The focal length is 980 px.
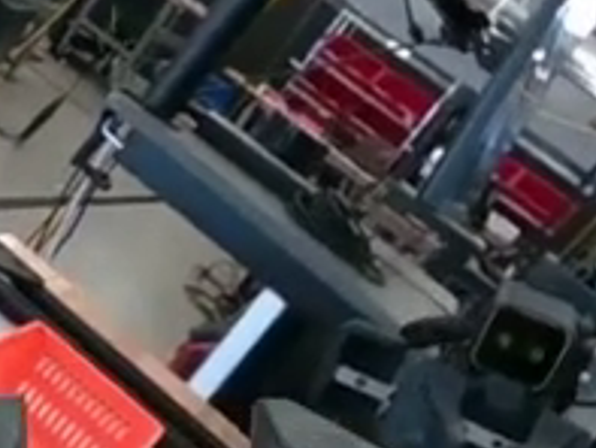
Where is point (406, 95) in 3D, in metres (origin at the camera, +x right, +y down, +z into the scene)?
(0.417, -0.522, 4.280)

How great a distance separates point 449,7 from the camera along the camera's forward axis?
1.395 m

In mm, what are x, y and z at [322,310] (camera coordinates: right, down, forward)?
(21, 94, 1093)

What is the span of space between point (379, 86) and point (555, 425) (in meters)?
3.791

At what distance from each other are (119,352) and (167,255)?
385.1 cm

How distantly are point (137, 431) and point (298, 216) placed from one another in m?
0.633

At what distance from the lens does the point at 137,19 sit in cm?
476.8

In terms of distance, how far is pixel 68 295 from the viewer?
34.35 inches

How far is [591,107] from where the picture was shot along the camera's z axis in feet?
15.141

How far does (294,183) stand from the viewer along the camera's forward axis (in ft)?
4.284

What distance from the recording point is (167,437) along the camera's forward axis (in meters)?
0.746

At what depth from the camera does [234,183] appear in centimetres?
116.3

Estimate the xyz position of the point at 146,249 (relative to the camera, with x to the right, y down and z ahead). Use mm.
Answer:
(-699, 119, 4512)

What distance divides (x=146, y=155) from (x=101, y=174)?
3.80 inches

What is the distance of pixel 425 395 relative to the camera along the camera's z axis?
1.876 ft

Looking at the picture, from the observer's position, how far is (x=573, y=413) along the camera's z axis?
0.625 metres

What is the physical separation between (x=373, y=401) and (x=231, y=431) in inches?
12.43
